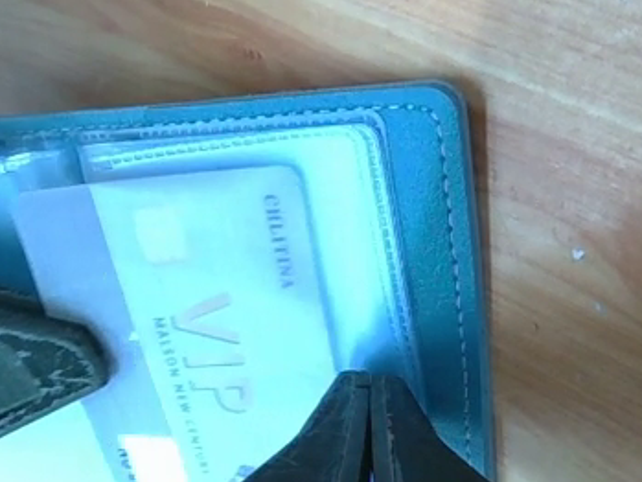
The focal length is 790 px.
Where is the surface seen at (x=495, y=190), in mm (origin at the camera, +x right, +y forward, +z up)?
(28, 125, 8)

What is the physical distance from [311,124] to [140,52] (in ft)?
0.186

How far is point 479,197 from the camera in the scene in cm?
12.7

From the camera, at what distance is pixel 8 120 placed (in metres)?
0.171

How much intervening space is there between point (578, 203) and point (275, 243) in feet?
0.174

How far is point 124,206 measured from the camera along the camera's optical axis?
0.150 metres

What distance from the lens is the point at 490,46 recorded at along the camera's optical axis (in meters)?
0.118

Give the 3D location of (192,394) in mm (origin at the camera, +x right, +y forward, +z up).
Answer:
(-26, 161, -31)

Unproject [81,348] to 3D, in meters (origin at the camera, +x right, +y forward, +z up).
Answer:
(-0.046, 0.155, -0.021)

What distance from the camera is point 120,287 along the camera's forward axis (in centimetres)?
15.6

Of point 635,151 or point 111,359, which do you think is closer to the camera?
point 635,151

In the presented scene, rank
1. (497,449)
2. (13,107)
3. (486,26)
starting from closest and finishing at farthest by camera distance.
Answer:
1. (486,26)
2. (497,449)
3. (13,107)

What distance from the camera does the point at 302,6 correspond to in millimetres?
139

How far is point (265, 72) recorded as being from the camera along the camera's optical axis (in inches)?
5.87

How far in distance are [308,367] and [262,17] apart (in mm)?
64

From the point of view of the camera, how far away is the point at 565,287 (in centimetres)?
12.2

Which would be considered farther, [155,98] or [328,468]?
[155,98]

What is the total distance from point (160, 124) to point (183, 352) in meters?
0.044

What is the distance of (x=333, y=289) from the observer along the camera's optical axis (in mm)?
140

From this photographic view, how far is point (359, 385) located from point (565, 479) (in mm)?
40

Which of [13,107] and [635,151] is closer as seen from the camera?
[635,151]

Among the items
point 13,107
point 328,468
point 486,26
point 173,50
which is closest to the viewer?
point 328,468
